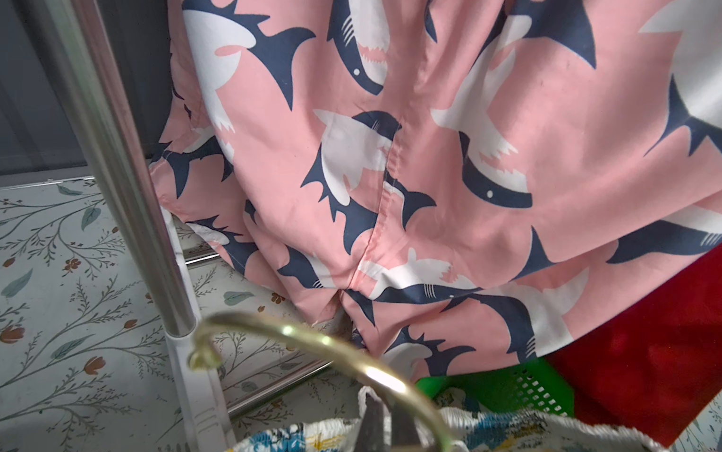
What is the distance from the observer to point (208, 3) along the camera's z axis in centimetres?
21.3

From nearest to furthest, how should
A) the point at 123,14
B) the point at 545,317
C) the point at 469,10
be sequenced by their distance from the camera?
the point at 469,10 → the point at 545,317 → the point at 123,14

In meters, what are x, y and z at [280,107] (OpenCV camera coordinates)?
(-0.061, -0.085, 0.255)

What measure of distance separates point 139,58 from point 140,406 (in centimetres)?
36.2

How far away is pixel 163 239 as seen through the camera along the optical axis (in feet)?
0.656

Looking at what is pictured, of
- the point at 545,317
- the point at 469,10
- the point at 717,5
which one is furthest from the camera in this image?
the point at 545,317

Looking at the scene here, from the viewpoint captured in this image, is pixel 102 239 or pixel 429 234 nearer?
pixel 429 234

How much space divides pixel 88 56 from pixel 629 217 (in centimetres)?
25.1

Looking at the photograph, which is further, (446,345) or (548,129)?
(446,345)

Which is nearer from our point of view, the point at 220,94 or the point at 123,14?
the point at 220,94

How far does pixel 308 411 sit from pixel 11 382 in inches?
9.66

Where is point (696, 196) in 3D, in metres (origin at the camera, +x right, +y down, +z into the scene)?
(0.165, -0.013, 0.144)

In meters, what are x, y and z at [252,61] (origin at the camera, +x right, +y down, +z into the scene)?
(-0.075, -0.108, 0.234)

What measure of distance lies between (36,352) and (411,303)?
33.6 cm

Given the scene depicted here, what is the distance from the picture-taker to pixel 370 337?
12.67 inches

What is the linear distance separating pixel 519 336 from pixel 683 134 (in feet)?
0.518

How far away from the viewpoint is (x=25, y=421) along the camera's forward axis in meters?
0.270

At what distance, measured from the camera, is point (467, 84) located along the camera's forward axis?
187mm

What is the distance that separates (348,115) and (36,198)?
0.389 meters

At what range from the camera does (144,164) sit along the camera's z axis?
6.58 inches

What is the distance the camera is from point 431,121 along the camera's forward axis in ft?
0.670

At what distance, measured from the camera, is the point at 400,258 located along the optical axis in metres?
0.274

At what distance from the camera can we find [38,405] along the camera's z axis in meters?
0.278
